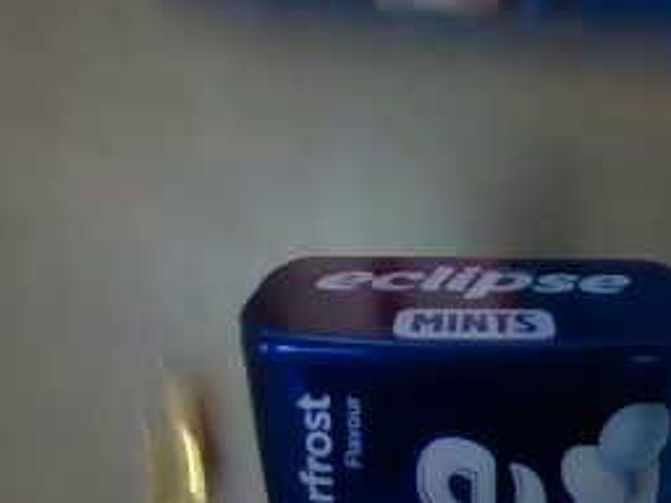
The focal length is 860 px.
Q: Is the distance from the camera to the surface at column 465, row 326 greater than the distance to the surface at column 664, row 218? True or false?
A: false
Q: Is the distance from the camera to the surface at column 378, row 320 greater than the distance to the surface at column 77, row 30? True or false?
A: false
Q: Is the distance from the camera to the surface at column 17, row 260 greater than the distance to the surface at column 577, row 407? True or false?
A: true
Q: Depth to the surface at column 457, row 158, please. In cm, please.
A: 24.9cm, roughly.
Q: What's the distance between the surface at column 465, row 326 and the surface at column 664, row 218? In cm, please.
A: My estimate is 19.2cm.
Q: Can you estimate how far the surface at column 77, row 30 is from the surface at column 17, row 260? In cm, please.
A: approx 7.0cm
